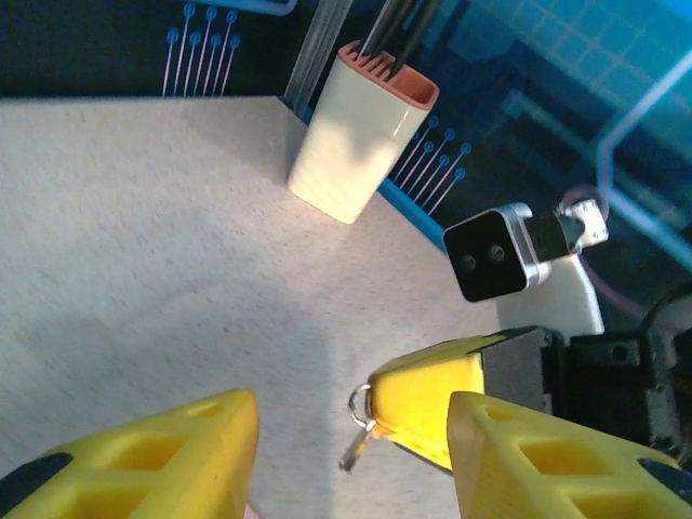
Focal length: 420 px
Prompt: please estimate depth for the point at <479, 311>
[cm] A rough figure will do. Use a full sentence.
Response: The estimated depth of the point at <479, 311> from the camera is 62 cm.

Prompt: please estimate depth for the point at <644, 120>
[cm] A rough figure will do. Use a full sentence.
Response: The estimated depth of the point at <644, 120> from the camera is 53 cm.

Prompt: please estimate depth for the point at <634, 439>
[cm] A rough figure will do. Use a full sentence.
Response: The estimated depth of the point at <634, 439> from the camera is 14 cm.

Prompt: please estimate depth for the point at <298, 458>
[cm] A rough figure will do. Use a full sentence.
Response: The estimated depth of the point at <298, 458> from the camera is 36 cm.

